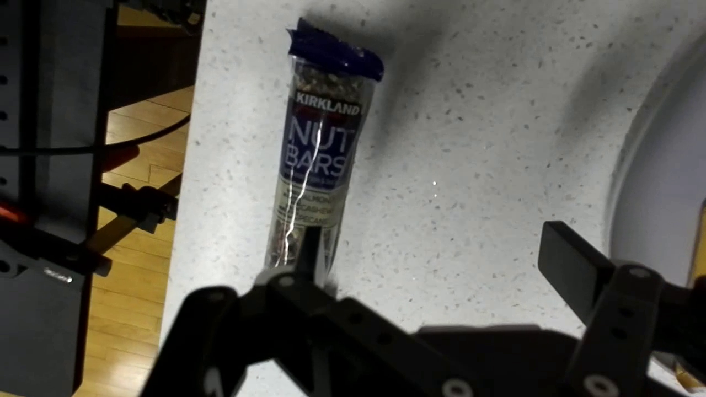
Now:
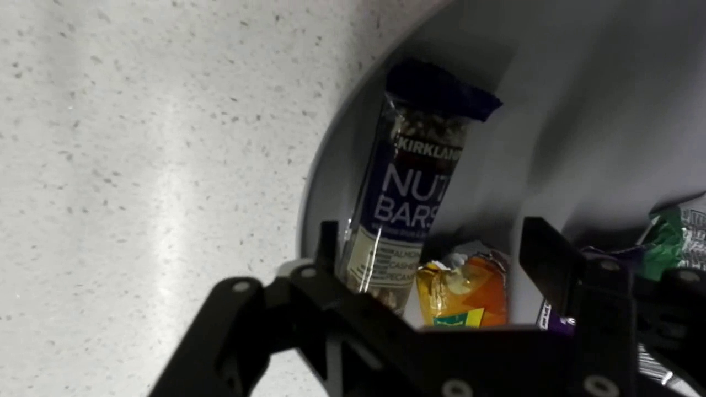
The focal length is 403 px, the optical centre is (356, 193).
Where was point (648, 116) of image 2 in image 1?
out of view
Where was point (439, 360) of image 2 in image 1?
on the gripper
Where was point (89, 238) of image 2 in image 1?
[420, 144]
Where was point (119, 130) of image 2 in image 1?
[489, 44]
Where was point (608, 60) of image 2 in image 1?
out of view
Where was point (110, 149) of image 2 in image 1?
[473, 60]
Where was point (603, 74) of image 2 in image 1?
out of view
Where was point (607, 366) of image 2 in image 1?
on the gripper
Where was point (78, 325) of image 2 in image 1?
[375, 228]
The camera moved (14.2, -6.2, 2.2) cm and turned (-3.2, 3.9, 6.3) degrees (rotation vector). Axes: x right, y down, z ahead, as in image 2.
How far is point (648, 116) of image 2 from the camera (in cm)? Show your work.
Match in image 1: out of view, so can't triangulate
Depth by eye ≈ 18.6 cm
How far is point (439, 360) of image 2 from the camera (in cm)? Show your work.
Match in image 1: it moves with the camera, so can't triangulate
Depth by eye ≈ 7.5 cm
